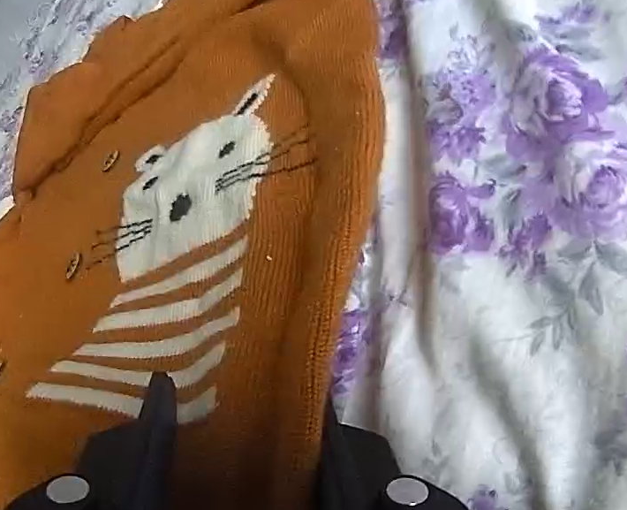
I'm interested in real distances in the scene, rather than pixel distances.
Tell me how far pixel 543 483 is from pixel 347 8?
15.1 cm

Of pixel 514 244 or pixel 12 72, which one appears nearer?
pixel 514 244

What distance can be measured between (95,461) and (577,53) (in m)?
0.130

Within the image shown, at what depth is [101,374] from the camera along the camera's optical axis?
0.154m

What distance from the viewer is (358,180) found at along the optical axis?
129 mm

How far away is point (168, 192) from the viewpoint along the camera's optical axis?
18.8 centimetres

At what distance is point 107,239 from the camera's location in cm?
20.6

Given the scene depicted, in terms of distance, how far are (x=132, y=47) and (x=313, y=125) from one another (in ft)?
0.705

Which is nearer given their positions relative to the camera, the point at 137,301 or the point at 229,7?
the point at 137,301

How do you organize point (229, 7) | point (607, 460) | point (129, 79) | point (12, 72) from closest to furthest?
point (607, 460) < point (229, 7) < point (129, 79) < point (12, 72)

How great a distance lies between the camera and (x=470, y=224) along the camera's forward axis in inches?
4.37

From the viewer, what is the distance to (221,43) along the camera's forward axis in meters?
0.225

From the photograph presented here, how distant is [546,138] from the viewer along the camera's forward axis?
0.348ft

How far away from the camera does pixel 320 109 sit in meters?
0.156

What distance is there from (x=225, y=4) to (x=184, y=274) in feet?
0.485

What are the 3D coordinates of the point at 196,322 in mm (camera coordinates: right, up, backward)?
(-32, -18, -145)

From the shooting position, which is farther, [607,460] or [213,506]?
[213,506]

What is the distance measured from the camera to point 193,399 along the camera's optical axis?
0.122m

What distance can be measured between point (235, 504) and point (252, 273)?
5.9cm

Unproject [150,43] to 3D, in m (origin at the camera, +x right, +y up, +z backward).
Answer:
(-0.091, 0.122, -0.287)

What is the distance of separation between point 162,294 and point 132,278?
23 mm

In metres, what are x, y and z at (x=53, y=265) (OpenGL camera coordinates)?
(-0.122, -0.005, -0.236)

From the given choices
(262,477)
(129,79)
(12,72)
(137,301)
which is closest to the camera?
(262,477)
